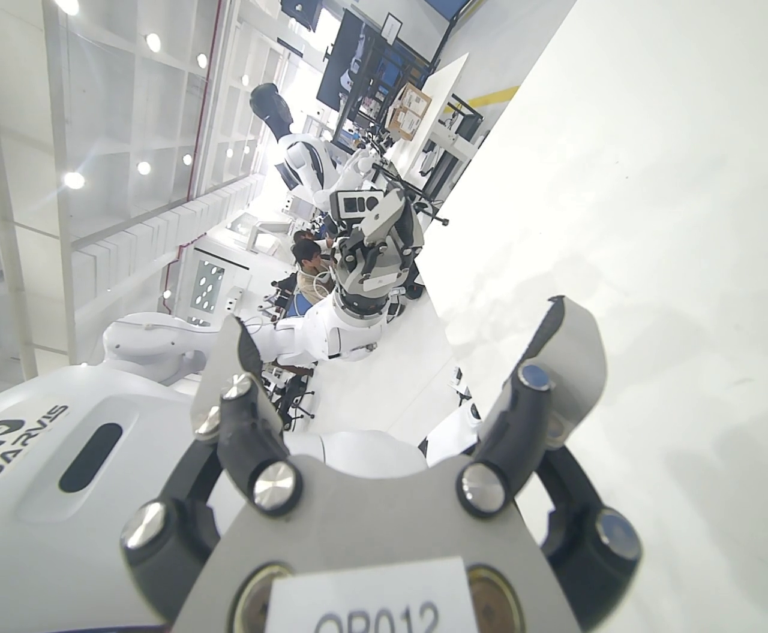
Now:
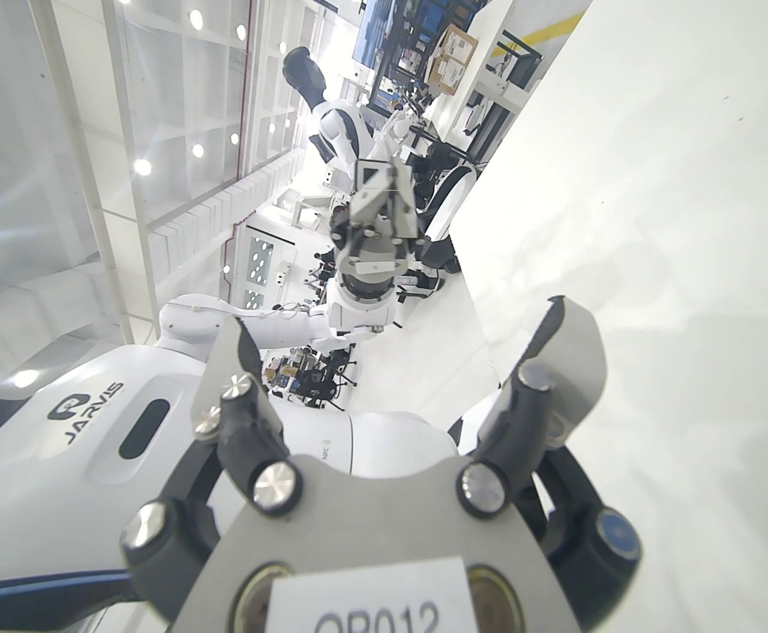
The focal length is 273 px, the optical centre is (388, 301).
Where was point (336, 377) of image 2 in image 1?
[291, 410]
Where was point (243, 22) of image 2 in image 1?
[205, 52]
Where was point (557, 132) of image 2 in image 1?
[504, 176]
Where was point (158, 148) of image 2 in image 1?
[96, 162]
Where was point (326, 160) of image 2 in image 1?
[290, 188]
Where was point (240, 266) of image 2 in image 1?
[184, 291]
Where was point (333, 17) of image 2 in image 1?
[298, 61]
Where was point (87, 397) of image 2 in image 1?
[21, 422]
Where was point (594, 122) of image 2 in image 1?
[533, 170]
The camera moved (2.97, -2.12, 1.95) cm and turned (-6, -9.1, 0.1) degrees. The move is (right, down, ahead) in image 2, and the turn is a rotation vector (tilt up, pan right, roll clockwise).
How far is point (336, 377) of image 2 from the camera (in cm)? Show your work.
In image 1: (291, 410)
Lens distortion: small
Corrected for the turn = (291, 410) rotated by (6, 9.1, -0.1) degrees = (340, 374)
Disparity in x = 340 - 336 = 4 px, too small to triangulate
Depth ≈ 411.5 cm
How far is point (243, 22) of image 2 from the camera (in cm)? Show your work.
In image 1: (205, 52)
Lens distortion: small
Corrected for the turn = (205, 52) rotated by (6, 9.1, -0.1) degrees = (247, 22)
Disparity in x = 247 - 243 = 4 px, too small to triangulate
Depth ≈ 411.9 cm
